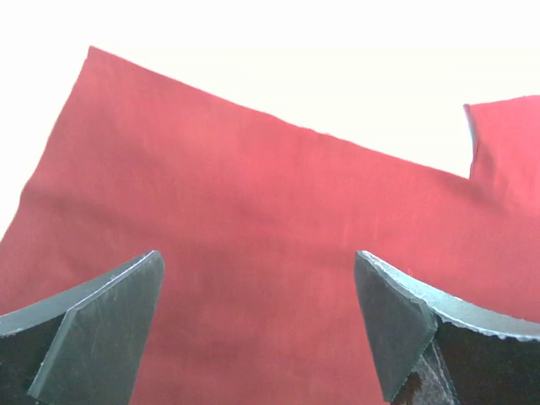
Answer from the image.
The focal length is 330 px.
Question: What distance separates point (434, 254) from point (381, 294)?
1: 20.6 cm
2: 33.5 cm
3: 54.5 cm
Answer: 1

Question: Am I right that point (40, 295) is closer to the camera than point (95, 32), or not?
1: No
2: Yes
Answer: 2

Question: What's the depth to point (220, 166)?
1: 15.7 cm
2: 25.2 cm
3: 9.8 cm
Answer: 2

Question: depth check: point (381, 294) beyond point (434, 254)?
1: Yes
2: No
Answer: 2

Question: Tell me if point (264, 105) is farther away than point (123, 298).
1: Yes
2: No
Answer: 1

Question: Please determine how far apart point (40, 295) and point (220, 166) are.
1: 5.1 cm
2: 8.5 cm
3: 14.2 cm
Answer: 3

